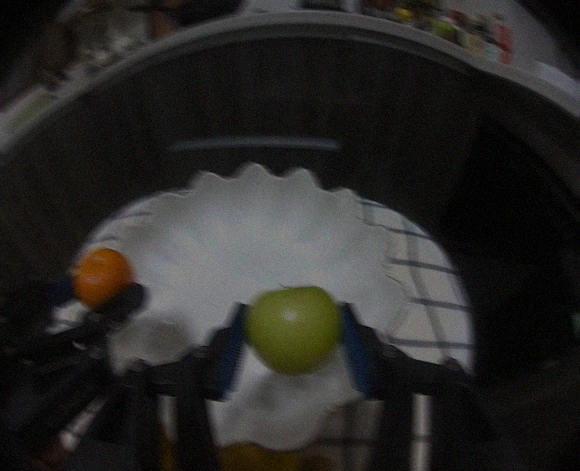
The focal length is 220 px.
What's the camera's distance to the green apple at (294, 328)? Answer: 8.9 centimetres
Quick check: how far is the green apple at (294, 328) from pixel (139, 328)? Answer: 18.3 centimetres
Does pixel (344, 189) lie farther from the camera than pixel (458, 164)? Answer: nope
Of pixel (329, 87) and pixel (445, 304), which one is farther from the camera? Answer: pixel (329, 87)
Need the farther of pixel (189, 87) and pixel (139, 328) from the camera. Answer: pixel (189, 87)
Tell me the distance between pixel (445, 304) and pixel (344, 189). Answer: 17.8 centimetres
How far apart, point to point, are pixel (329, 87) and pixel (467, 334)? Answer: 60.8 centimetres
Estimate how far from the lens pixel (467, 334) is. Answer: 18.4 centimetres
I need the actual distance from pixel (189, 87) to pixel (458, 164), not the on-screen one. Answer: 86.6 centimetres
